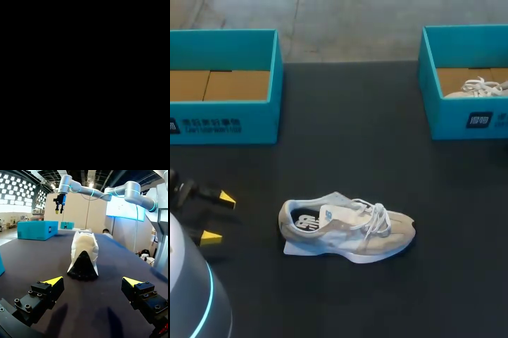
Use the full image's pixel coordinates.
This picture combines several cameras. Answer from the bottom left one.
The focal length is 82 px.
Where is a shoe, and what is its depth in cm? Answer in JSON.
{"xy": [83, 254], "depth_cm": 19.8}
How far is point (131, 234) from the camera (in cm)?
241.3
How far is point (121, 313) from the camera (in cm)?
12.0
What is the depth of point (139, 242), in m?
2.477
